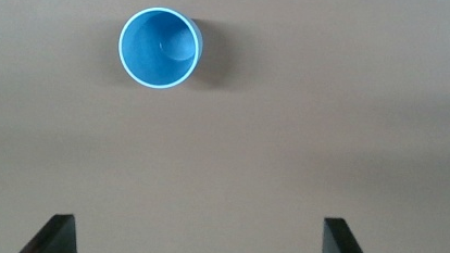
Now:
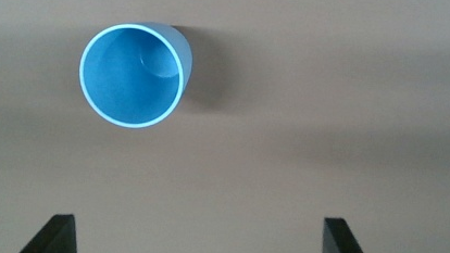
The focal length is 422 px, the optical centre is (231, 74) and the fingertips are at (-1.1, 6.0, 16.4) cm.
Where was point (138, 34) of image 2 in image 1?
[164, 18]
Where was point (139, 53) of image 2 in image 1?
[159, 40]
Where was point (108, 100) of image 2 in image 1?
[137, 67]
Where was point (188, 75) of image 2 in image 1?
[200, 55]
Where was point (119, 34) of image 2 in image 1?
[149, 16]
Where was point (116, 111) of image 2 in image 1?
[142, 75]
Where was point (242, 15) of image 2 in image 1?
[243, 10]
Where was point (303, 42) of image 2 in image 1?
[291, 32]
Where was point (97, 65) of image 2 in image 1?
[131, 41]
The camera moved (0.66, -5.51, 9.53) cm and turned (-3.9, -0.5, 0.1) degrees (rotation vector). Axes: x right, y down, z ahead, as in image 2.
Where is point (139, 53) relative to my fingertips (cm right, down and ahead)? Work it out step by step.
Same point in image 1: (159, 40)
Lens distortion: small
Corrected for the turn = (159, 40) rotated by (3.9, 0.5, -0.1) degrees = (162, 11)
Shift in y = 11 - 53 = -42 px
Pixels from centre = 11 - 74 = -63 px
Depth = (focal length × move down - pixels from centre × move ahead) / shift = (422 × (-5.51) - (-63) × 9.53) / (-42) = (-2325.22 - (-600.39)) / (-42) = -1724.83 / (-42) = 41.1 cm
Right of the camera = (x - centre x) × depth / focal length = (139 - 231) × 41.1 / 422 = -9.0 cm
Down from the camera = (y - centre y) × depth / focal length = (53 - 74) × 41.1 / 422 = -2.0 cm
Offset = (right, down, depth) - fingertips = (-9.0, -2.0, 41.1) - (-1.1, 6.0, 16.4) = (-7.9, -8.0, 24.7) cm
Is that point where the fingertips would close? no
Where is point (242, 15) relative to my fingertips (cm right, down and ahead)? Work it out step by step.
Same point in image 1: (243, 10)
Lens distortion: small
Corrected for the turn = (243, 10) rotated by (3.9, 0.5, -0.1) degrees = (247, -20)
Shift in y = -20 - 15 = -35 px
Pixels from centre = -20 - 74 = -94 px
Depth = (focal length × move down - pixels from centre × move ahead) / shift = (422 × (-5.51) - (-94) × 9.53) / (-35) = (-2325.22 - (-895.82)) / (-35) = -1429.4 / (-35) = 40.8 cm
Right of the camera = (x - centre x) × depth / focal length = (242 - 231) × 40.8 / 422 = 1.1 cm
Down from the camera = (y - centre y) × depth / focal length = (15 - 74) × 40.8 / 422 = -5.7 cm
Offset = (right, down, depth) - fingertips = (1.1, -5.7, 40.8) - (-1.1, 6.0, 16.4) = (2.2, -11.7, 24.4) cm
Is that point where the fingertips would close? no
